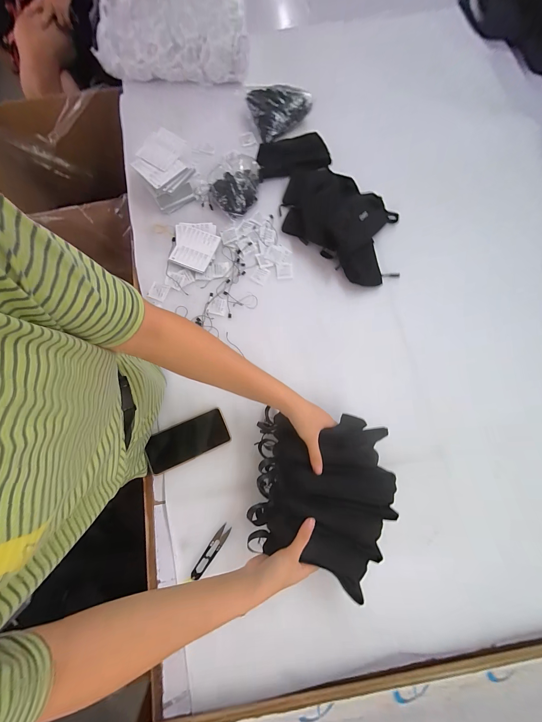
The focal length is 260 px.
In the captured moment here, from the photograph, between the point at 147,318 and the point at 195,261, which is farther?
the point at 195,261

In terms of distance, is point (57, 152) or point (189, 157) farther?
point (57, 152)

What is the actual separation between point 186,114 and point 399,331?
901 millimetres

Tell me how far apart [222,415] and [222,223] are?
465mm

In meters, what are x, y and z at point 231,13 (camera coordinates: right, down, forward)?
(-0.106, -0.918, 0.685)

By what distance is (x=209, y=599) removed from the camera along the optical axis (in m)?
0.337

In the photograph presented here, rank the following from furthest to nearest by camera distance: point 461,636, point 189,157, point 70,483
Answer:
1. point 189,157
2. point 461,636
3. point 70,483

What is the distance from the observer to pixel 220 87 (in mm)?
739

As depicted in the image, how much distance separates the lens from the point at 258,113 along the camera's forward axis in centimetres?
68.5

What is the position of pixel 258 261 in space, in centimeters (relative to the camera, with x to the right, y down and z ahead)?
(-3.0, -24.1, 62.7)

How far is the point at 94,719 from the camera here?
1124 millimetres

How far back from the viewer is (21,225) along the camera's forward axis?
0.175 m

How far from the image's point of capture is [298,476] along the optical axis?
1.382 ft

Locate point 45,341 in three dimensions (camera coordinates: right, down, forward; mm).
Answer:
(-172, -15, 197)

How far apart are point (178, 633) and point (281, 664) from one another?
28.1cm

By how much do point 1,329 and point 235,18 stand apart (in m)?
1.028

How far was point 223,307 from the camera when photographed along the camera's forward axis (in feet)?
1.963

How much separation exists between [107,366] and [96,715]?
1.851 meters

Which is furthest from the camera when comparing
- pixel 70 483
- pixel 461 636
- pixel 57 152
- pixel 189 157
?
pixel 57 152

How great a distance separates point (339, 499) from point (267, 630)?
32.1cm

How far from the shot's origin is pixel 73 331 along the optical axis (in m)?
0.228

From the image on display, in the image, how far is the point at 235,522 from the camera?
503 millimetres

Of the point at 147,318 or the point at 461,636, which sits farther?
the point at 461,636
